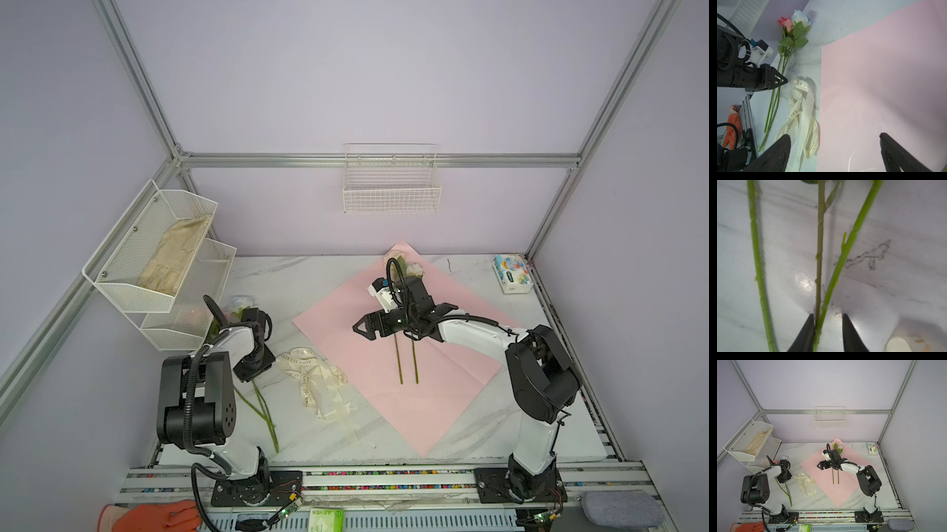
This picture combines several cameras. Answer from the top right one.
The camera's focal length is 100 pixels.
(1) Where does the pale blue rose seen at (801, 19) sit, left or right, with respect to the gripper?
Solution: Left
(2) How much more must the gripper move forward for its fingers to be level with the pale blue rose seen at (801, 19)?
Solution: 13.1in
